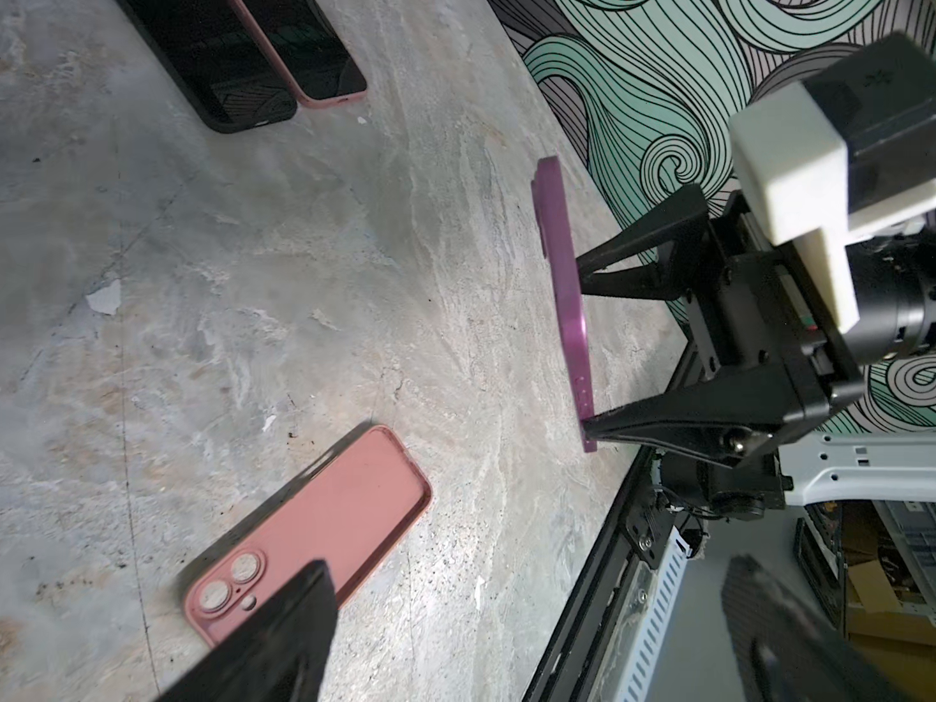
Input: Quick check: fingertips to the pink phone case at (360, 503), along the approach axis, how far?
Output: 16.6 cm
Input: how much left or right till im lined up with the pink phone case at (360, 503)
Output: 11.8 cm left
